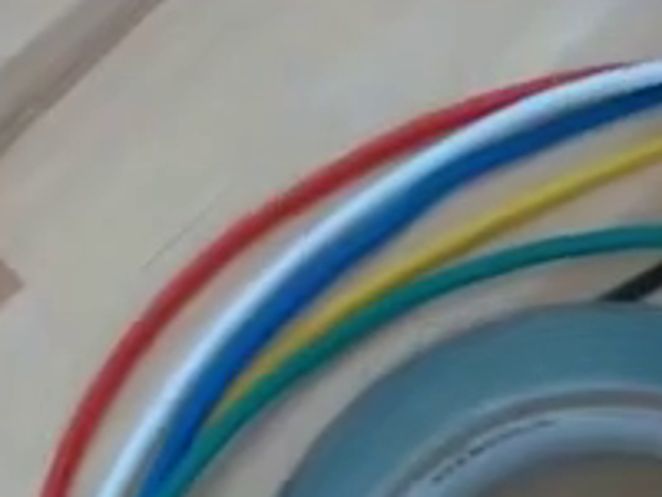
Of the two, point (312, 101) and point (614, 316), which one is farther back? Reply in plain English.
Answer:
Of point (312, 101) and point (614, 316), the more remote from the camera is point (312, 101).
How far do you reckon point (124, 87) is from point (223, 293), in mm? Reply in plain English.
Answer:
Going straight from point (124, 87) to point (223, 293) covers 53mm.
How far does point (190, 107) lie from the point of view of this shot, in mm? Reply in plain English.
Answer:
The photo places point (190, 107) at a depth of 253mm.
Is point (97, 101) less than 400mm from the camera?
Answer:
Yes.
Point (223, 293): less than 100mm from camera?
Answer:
No.
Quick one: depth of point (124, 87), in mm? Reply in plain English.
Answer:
Looking through the camera, point (124, 87) is about 258mm away.
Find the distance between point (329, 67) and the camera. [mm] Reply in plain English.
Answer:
Point (329, 67) is at a depth of 249mm.
